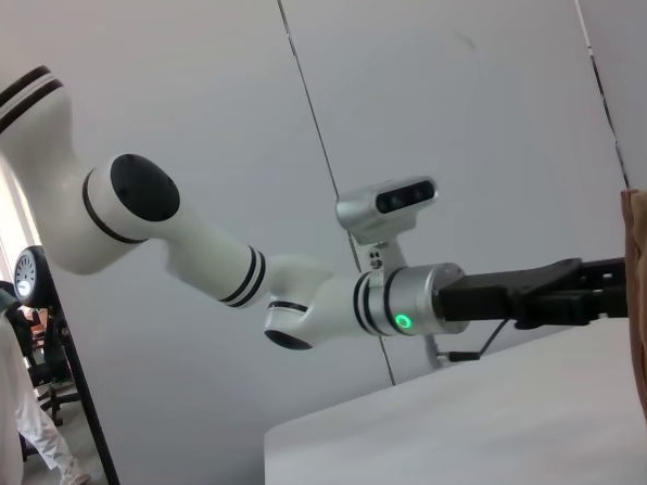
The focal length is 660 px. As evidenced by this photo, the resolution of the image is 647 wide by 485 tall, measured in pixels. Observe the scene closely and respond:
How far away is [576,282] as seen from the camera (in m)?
0.505

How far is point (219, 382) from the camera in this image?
0.905 m

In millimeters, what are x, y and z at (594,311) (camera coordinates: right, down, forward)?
(195, 50, 478)

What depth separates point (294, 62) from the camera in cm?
88.2

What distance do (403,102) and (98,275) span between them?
47.3 cm

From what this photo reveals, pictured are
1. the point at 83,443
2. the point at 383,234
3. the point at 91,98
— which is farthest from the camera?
the point at 83,443

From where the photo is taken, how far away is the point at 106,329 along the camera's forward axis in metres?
0.888

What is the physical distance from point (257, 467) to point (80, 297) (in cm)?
33.4

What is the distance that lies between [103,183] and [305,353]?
476 millimetres

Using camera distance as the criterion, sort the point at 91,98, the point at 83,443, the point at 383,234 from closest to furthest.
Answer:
the point at 383,234 → the point at 91,98 → the point at 83,443

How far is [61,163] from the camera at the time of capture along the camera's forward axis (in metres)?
0.513

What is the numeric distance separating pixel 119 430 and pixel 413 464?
447 mm

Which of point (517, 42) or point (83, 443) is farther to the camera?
point (83, 443)

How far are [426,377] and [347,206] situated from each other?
0.409 metres

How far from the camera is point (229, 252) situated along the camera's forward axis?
1.943 ft

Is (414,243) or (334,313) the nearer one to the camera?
(334,313)

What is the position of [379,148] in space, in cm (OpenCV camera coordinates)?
(7.6, -12.9, 89.7)

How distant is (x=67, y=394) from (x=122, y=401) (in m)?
4.952

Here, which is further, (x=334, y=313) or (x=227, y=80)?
(x=227, y=80)

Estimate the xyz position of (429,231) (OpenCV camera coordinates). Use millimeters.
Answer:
(146, -15, 908)

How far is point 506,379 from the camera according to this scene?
79.3 centimetres

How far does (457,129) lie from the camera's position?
0.906m

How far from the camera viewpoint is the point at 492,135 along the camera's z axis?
0.911 m
